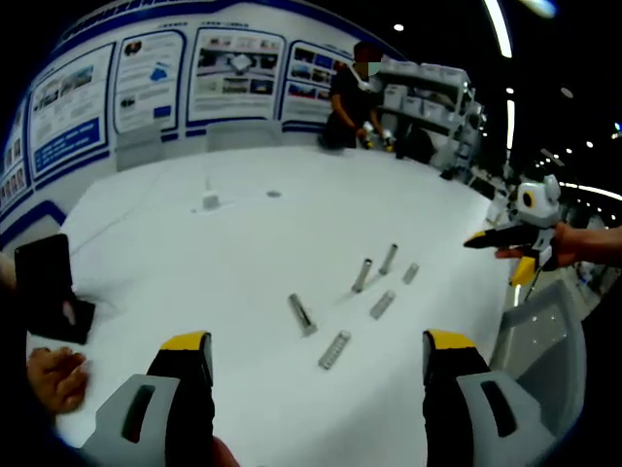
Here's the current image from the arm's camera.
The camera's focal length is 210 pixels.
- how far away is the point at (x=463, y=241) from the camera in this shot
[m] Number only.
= 0.497
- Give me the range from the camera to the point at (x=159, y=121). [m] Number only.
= 1.265
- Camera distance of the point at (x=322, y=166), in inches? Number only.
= 32.3
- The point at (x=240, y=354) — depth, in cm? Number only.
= 19.3
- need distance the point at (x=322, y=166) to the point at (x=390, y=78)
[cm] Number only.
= 253.5
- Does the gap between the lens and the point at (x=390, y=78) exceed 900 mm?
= yes
